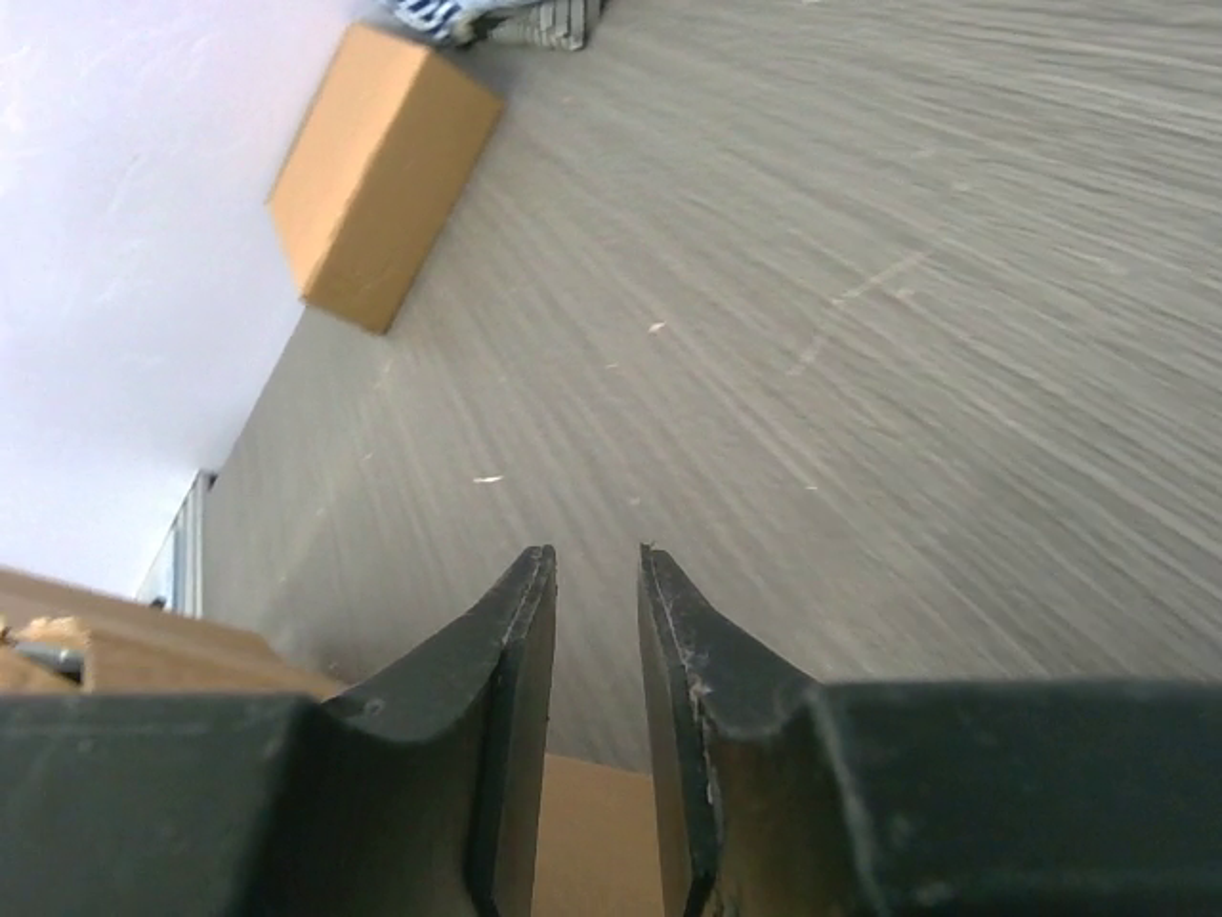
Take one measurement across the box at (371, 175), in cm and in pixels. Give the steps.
Actual size ≈ 18.0 cm
Opposite edges: (309, 302), (433, 52)
Size in the image = √((433 - 309)² + (302 - 52)²) = 279 px
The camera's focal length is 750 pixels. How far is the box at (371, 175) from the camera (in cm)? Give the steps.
Depth = focal length × actual size / size in the image = 750 × 18.0 / 279 = 48.4 cm
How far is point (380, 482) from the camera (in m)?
0.48
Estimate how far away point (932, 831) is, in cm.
3.0
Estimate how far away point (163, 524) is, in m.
0.88
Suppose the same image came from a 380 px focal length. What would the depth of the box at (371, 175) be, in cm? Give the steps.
Depth = focal length × actual size / size in the image = 380 × 18.0 / 279 = 24.5 cm
